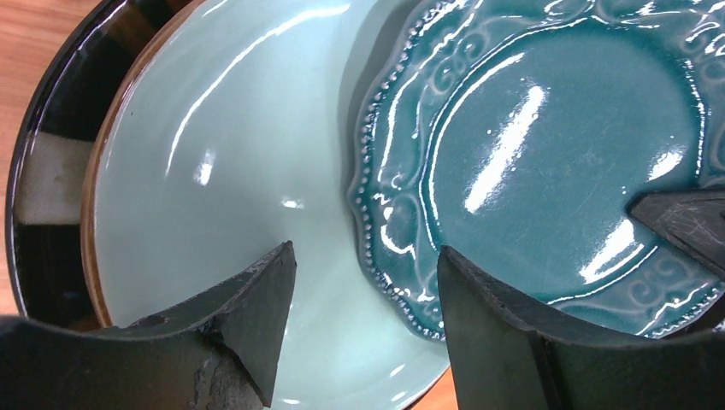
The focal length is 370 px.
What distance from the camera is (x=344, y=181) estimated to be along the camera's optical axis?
15.9 centimetres

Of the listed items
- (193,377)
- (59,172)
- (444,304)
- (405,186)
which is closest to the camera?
(193,377)

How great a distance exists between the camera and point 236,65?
126 millimetres

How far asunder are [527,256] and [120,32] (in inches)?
7.29

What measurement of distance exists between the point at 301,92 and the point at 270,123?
1.7cm

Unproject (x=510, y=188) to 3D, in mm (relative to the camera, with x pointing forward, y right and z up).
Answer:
(171, 66, 9)

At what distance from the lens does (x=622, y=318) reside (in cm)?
18.9

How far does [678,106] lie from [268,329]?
0.21m

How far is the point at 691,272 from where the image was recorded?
7.25 inches

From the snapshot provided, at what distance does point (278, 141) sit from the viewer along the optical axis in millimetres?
142

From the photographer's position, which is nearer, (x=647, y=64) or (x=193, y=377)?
(x=193, y=377)

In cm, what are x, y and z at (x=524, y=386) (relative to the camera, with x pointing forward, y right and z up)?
(6.7, 2.8, -3.3)

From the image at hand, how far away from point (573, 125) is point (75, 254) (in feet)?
0.65

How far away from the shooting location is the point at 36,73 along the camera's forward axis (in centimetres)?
11.6

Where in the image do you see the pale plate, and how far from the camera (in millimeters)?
(222, 171), 133 millimeters

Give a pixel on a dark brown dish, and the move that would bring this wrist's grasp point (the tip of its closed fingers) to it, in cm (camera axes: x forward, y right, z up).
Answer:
[43,171], offset (-4.8, -8.9, 2.8)

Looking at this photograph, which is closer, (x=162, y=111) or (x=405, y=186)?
(x=162, y=111)

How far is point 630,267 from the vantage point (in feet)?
0.62

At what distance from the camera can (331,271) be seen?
163 mm
